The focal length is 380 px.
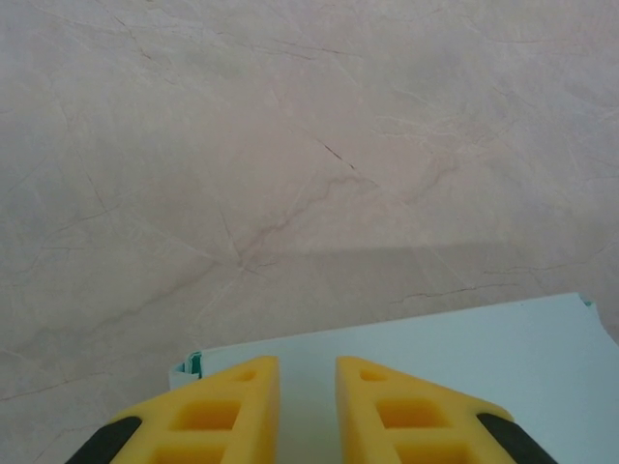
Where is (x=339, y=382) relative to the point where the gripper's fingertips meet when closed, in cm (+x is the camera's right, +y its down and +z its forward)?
(0.7, -0.2, -0.9)

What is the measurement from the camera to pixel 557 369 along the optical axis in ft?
0.401

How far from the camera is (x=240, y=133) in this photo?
0.543 feet

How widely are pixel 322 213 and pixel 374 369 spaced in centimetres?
9.4

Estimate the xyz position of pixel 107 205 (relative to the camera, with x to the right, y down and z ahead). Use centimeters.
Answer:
(-7.3, -1.0, 14.1)

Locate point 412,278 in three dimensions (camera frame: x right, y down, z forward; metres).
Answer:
(0.049, 0.021, 0.172)

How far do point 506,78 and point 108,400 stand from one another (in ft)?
0.860

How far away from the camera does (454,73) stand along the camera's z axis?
0.217 meters

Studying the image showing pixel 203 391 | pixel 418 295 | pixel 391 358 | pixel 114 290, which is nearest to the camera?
pixel 203 391

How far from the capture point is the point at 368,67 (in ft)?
0.651

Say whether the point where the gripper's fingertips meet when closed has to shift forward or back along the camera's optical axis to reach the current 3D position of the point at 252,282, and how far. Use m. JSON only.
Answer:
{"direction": "forward", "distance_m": 0.057}

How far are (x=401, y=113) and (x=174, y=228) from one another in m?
0.128

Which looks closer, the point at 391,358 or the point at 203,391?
the point at 203,391

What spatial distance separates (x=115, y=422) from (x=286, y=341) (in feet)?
0.166

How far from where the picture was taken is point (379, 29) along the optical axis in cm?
20.8

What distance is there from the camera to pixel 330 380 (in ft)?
0.337

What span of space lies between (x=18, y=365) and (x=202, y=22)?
15.7 cm

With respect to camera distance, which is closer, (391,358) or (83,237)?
(391,358)

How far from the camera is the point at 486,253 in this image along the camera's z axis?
18.8 centimetres

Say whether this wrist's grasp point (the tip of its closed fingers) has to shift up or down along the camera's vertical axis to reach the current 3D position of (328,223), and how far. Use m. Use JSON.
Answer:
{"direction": "up", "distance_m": 0.039}

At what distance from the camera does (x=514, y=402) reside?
113 millimetres

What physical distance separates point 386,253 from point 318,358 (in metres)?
0.078

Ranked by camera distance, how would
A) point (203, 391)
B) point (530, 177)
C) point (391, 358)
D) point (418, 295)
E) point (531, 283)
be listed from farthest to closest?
point (530, 177)
point (531, 283)
point (418, 295)
point (391, 358)
point (203, 391)

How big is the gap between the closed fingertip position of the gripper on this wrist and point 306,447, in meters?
0.018

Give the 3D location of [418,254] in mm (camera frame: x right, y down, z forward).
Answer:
(53, 10, 176)

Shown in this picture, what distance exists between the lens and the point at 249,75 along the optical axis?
175 millimetres
